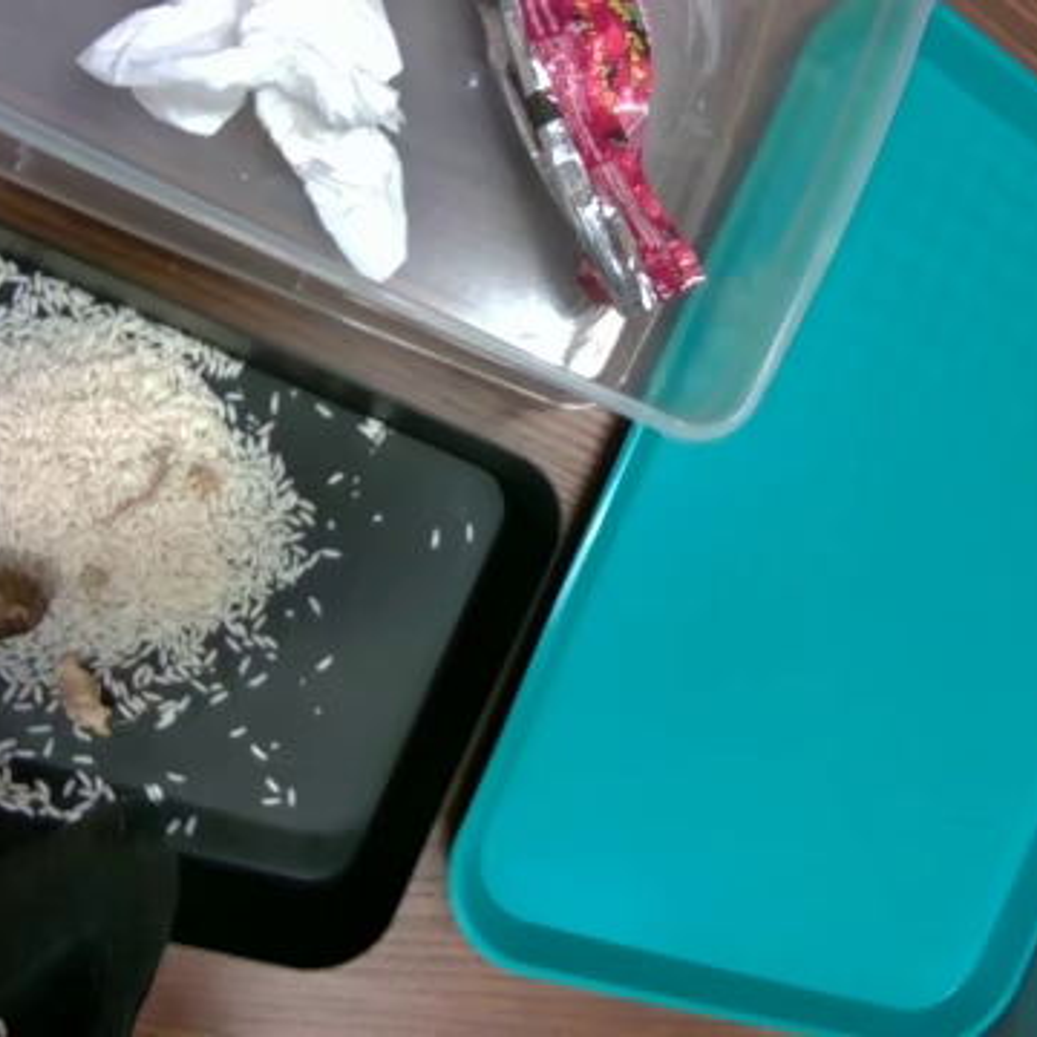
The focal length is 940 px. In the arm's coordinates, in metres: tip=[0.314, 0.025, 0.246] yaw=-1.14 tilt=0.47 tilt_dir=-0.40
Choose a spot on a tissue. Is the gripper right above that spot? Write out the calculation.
Tissue: at (303, 56)
Spot straight below the gripper: (368, 518)
Gap right in the picture ≈ -0.019 m
Gap up in the picture ≈ 0.136 m
Picture right, in the arm's axes = (cos(yaw), sin(yaw)) = (cos(-1.14), sin(-1.14)) = (0.418, -0.909)
Picture up, in the arm's axes = (-sin(yaw), cos(yaw)) = (0.909, 0.418)
Move = gap right × picture right + gap up × picture up = -0.019 × (0.418, -0.909) + 0.136 × (0.909, 0.418) = (0.116, 0.074) m
New position = tip + move = (0.314, 0.025) + (0.116, 0.074) = (0.430, 0.099) m
Distance to move = √(0.116² + 0.074²) = 0.138 m
Lined up (within 0.02 m)? 0.138 ≥ 0.02, so no
